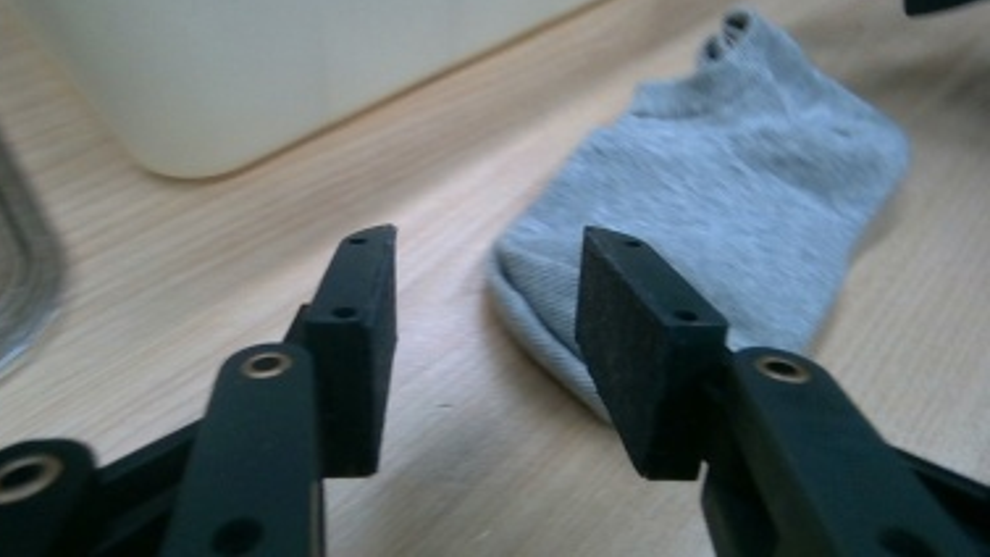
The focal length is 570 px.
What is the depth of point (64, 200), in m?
0.168
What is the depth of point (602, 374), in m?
0.091
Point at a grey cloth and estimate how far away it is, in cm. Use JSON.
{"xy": [744, 169], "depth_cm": 17.6}
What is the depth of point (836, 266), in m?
0.157
